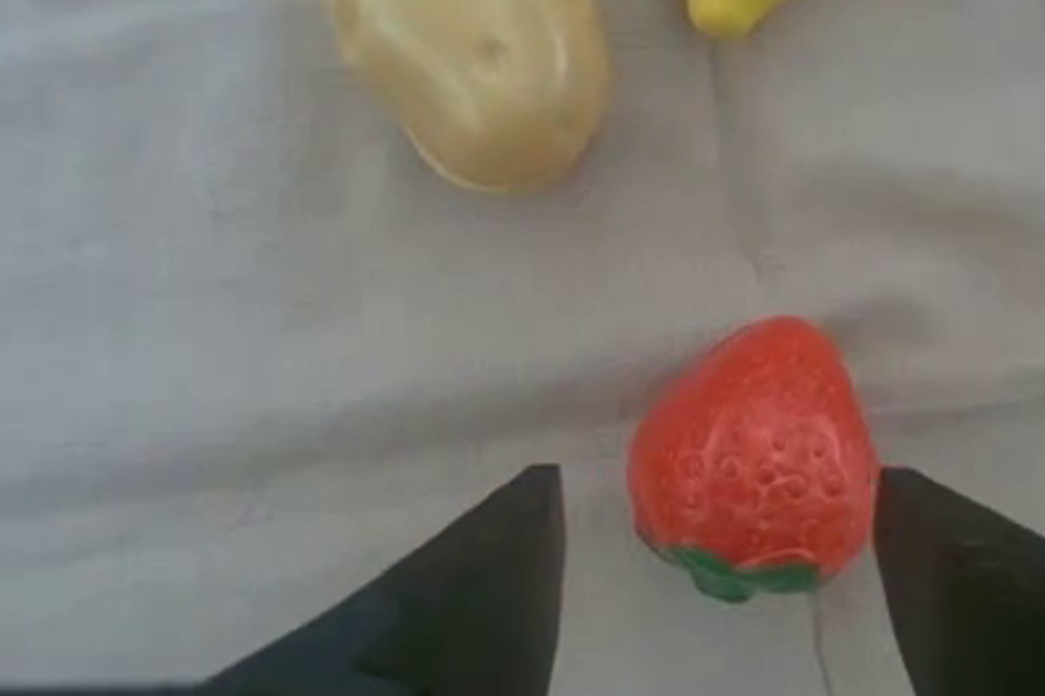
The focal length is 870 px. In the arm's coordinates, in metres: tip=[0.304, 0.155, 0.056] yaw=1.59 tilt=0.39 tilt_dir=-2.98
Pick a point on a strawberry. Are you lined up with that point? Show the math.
Strawberry: pixel (757, 459)
Where the gripper would land: (729, 486)
Error right in the image ≈ 0.005 m
Error up in the image ≈ 0.005 m
Image right, in the arm's axes = (cos(yaw), sin(yaw)) = (cos(1.59), sin(1.59)) = (-0.019, 1.000)
Image up, in the arm's axes = (-sin(yaw), cos(yaw)) = (-1.000, -0.019)
Move = error right × image right + error up × image up = 0.005 × (-0.019, 1.000) + 0.005 × (-1.000, -0.019) = (-0.005, 0.005) m
New position = tip + move = (0.304, 0.155) + (-0.005, 0.005) = (0.299, 0.160) m
Distance to move = √((-0.005)² + 0.005²) = 0.007 m
Lined up (within 0.02 m)? 0.007 < 0.02, so yes
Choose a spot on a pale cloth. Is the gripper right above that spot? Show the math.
Pale cloth: pixel (133, 342)
Where the gripper would land: (729, 486)
Error right in the image ≈ -0.124 m
Error up in the image ≈ 0.025 m
Image right, in the arm's axes = (cos(yaw), sin(yaw)) = (cos(1.59), sin(1.59)) = (-0.019, 1.000)
Image up, in the arm's axes = (-sin(yaw), cos(yaw)) = (-1.000, -0.019)
Move = error right × image right + error up × image up = -0.124 × (-0.019, 1.000) + 0.025 × (-1.000, -0.019) = (-0.023, -0.124) m
New position = tip + move = (0.304, 0.155) + (-0.023, -0.124) = (0.281, 0.031) m
Distance to move = √((-0.023)² + (-0.124)²) = 0.126 m
Lined up (within 0.02 m)? 0.126 ≥ 0.02, so no
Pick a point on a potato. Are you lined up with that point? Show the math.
Potato: pixel (466, 35)
Where the gripper would land: (729, 486)
Error right in the image ≈ -0.044 m
Error up in the image ≈ 0.075 m
Image right, in the arm's axes = (cos(yaw), sin(yaw)) = (cos(1.59), sin(1.59)) = (-0.019, 1.000)
Image up, in the arm's axes = (-sin(yaw), cos(yaw)) = (-1.000, -0.019)
Move = error right × image right + error up × image up = -0.044 × (-0.019, 1.000) + 0.075 × (-1.000, -0.019) = (-0.074, -0.045) m
New position = tip + move = (0.304, 0.155) + (-0.074, -0.045) = (0.230, 0.110) m
Distance to move = √((-0.074)² + (-0.045)²) = 0.087 m
Lined up (within 0.02 m)? 0.087 ≥ 0.02, so no
